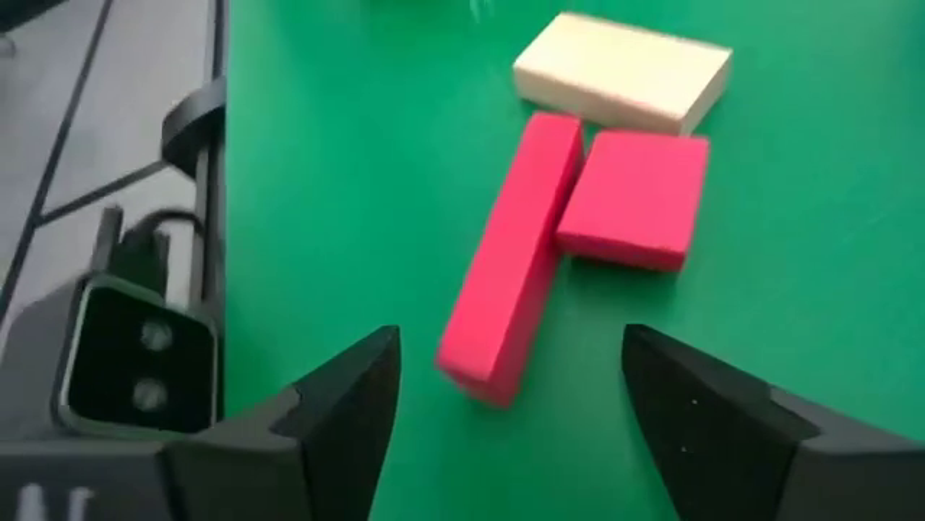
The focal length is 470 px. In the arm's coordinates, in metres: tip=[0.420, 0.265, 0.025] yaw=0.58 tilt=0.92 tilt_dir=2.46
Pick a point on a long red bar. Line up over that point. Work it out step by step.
Long red bar: at (509, 253)
Where the gripper would land: (509, 343)
Offset right in the image ~ 0.003 m
Offset up in the image ~ 0.021 m
Image right, in the arm's axes = (cos(yaw), sin(yaw)) = (cos(0.58), sin(0.58)) = (0.836, 0.548)
Image up, in the arm's axes = (-sin(yaw), cos(yaw)) = (-0.548, 0.836)
Move = offset right * image right + offset up * image up = 0.003 * (0.836, 0.548) + 0.021 * (-0.548, 0.836) = (-0.009, 0.019) m
Target = tip + move = (0.420, 0.265) + (-0.009, 0.019) = (0.411, 0.284) m
Length of the move = sqrt((-0.009)**2 + 0.019**2) = 0.021 m
Lined up to begin with (within 0.02 m)? 0.021 >= 0.02, so no
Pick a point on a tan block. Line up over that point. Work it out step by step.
Tan block: at (622, 71)
Where the gripper would land: (509, 343)
Offset right in the image ~ 0.038 m
Offset up in the image ~ 0.087 m
Image right, in the arm's axes = (cos(yaw), sin(yaw)) = (cos(0.58), sin(0.58)) = (0.836, 0.548)
Image up, in the arm's axes = (-sin(yaw), cos(yaw)) = (-0.548, 0.836)
Move = offset right * image right + offset up * image up = 0.038 * (0.836, 0.548) + 0.087 * (-0.548, 0.836) = (-0.016, 0.094) m
Target = tip + move = (0.420, 0.265) + (-0.016, 0.094) = (0.404, 0.359) m
Length of the move = sqrt((-0.016)**2 + 0.094**2) = 0.095 m
Lined up to begin with (within 0.02 m)? 0.095 >= 0.02, so no
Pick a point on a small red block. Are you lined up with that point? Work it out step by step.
Small red block: at (635, 196)
Where the gripper would land: (509, 343)
Offset right in the image ~ 0.034 m
Offset up in the image ~ 0.035 m
Image right, in the arm's axes = (cos(yaw), sin(yaw)) = (cos(0.58), sin(0.58)) = (0.836, 0.548)
Image up, in the arm's axes = (-sin(yaw), cos(yaw)) = (-0.548, 0.836)
Move = offset right * image right + offset up * image up = 0.034 * (0.836, 0.548) + 0.035 * (-0.548, 0.836) = (0.009, 0.048) m
Target = tip + move = (0.420, 0.265) + (0.009, 0.048) = (0.429, 0.313) m
Length of the move = sqrt(0.009**2 + 0.048**2) = 0.049 m
Lined up (within 0.02 m)? 0.049 >= 0.02, so no
